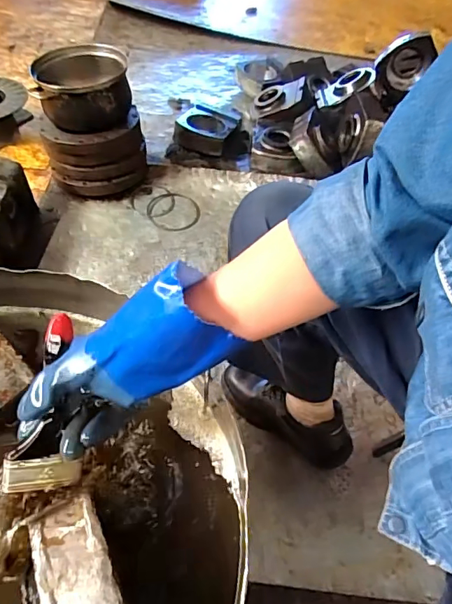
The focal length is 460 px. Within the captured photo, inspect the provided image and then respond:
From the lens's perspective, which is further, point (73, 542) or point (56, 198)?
point (56, 198)

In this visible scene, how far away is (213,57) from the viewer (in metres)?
1.835

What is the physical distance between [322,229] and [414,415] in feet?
0.600

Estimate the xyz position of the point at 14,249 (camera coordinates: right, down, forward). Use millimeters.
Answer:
(-489, -120, 1073)

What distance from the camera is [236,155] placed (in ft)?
4.638

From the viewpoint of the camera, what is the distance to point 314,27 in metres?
2.078

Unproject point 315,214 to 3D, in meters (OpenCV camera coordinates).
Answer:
(0.075, -0.074, 0.390)

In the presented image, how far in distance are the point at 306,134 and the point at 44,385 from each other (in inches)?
45.04

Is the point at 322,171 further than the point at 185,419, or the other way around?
the point at 322,171

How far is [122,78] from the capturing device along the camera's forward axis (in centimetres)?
113.9

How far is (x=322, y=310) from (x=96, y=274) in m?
0.791

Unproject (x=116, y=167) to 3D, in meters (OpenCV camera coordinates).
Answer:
(-0.280, -0.342, 1.188)

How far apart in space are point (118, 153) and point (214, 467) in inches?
34.99

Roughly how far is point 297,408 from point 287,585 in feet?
0.915

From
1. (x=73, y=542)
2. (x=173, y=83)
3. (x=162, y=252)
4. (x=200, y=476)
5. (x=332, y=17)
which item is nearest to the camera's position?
(x=73, y=542)

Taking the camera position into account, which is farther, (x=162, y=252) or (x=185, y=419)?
(x=162, y=252)

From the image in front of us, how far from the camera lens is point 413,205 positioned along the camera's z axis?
30.8cm

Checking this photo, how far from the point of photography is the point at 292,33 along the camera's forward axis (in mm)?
2010

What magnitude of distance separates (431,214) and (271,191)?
0.860 feet

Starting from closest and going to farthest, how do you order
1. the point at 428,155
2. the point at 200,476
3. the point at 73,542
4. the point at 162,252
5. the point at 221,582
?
1. the point at 428,155
2. the point at 73,542
3. the point at 221,582
4. the point at 200,476
5. the point at 162,252

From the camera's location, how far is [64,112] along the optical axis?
1.115 metres

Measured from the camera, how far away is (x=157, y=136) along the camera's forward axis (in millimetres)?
1478

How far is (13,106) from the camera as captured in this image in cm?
135.1
